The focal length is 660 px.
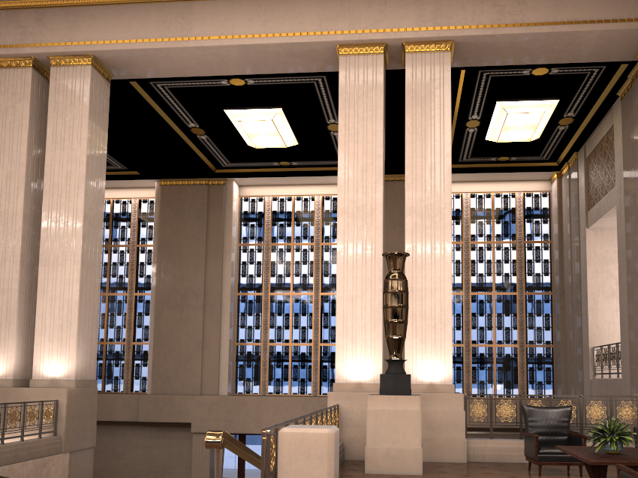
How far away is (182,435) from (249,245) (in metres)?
5.29

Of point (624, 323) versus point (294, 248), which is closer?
point (624, 323)

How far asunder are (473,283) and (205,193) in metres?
7.41

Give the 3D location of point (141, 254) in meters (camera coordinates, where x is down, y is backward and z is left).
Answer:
(0.45, -18.35, 4.85)

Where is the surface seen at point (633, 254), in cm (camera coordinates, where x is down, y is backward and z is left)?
(26, -1113, -536)

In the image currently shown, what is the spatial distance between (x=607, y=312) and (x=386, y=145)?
603 centimetres

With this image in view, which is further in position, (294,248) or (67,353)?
(294,248)

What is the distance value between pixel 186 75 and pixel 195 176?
5930mm

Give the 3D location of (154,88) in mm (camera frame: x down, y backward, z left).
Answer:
(-2776, -12870, 3057)

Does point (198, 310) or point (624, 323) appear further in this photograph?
point (198, 310)

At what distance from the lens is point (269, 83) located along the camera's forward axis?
1251 centimetres

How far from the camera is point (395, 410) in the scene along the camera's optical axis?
792 cm

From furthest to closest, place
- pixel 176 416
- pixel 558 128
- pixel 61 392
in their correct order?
pixel 176 416 > pixel 558 128 > pixel 61 392

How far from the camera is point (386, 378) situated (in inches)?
321

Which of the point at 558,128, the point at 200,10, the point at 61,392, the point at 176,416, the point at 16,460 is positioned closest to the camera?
the point at 16,460

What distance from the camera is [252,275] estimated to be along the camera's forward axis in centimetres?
1781

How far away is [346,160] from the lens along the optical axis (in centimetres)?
1035

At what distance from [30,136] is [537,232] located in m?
11.9

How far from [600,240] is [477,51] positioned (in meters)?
5.78

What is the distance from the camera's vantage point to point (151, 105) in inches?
532

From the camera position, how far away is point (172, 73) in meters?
11.9

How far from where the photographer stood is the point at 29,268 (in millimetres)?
11010

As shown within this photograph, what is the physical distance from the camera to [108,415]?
16.6 metres
